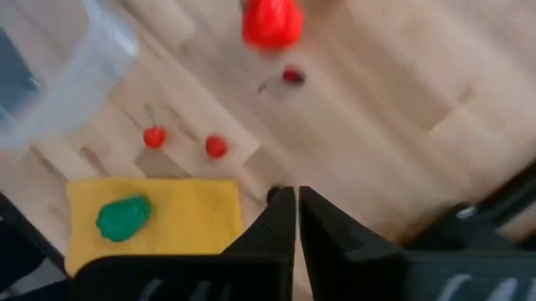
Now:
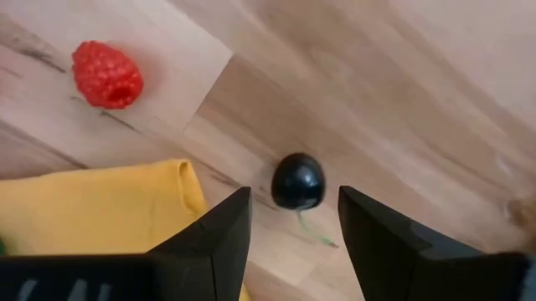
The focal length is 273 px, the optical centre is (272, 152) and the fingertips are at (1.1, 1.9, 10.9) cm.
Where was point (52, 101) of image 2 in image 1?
[189, 151]
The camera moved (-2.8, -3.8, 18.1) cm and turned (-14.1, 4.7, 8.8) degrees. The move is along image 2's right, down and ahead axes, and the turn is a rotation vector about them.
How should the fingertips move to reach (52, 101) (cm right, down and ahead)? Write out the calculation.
In image 1: (189, 151)
Lens distortion: small
Corrected for the turn = (189, 151) rotated by (14.1, -4.7, -8.8) degrees = (157, 97)
Shift in x = 157 - 52 = 105 px
Pixels from centre = 157 - 272 = -115 px
Depth = (focal length · move right - pixels from centre · move ahead) / shift = (273 · (-2.8) - (-115) · 18.1) / 105 = (-764.4 - (-2081.5)) / 105 = 1317.1 / 105 = 12.5 cm
Right of the camera ≈ -10.2 cm
Down from the camera ≈ -2.4 cm
Offset = (right, down, depth) - fingertips = (-10.2, -2.4, 12.5) - (1.1, 1.9, 10.9) = (-11.3, -4.3, 1.6) cm
Between the fingers? no
